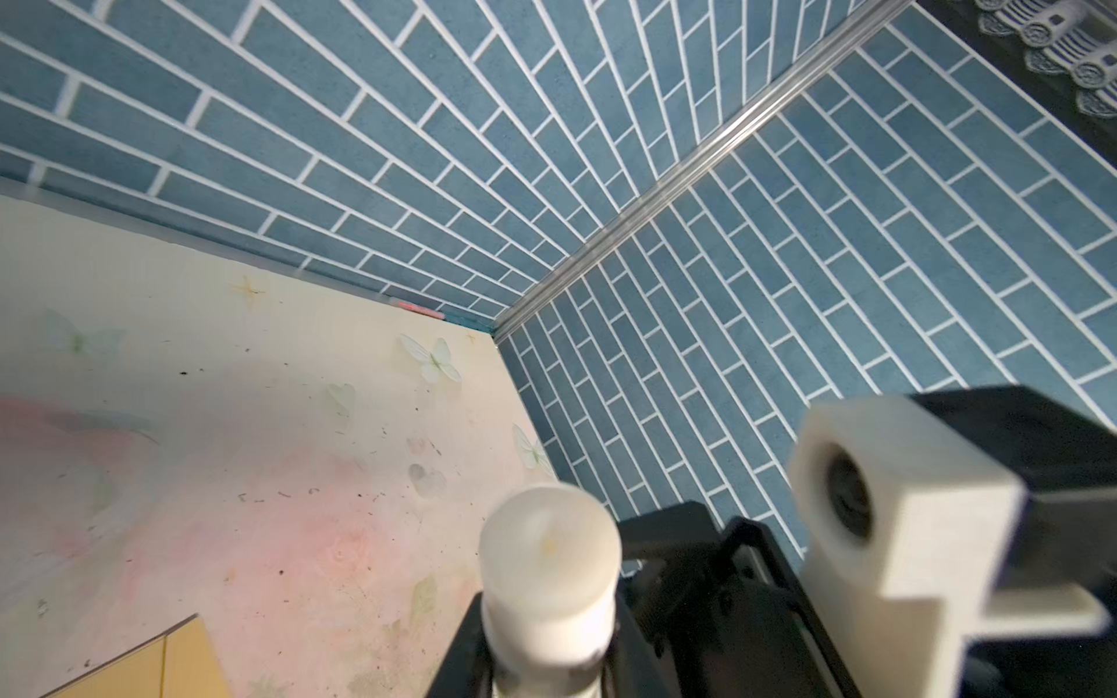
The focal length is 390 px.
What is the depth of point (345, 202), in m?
0.460
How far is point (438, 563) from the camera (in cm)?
42.6
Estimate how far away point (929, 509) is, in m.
0.067
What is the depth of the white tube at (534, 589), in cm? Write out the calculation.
Physical size ≈ 2.1 cm
Edges: (483, 590), (615, 589)
Size in the image = √((615 − 483)² + (590 − 589)²) = 132 px
Distance = focal length × physical size ÷ size in the image = 390 × 2.1 ÷ 132 = 6.2 cm
